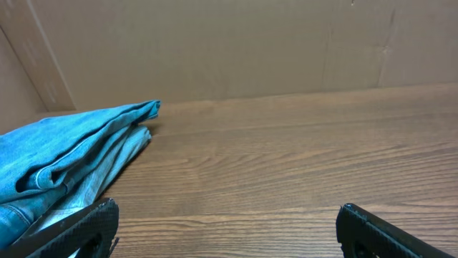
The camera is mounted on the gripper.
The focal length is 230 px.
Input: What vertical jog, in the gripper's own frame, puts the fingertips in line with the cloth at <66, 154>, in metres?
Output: 0.079 meters down
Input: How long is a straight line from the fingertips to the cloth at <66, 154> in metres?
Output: 0.273 meters
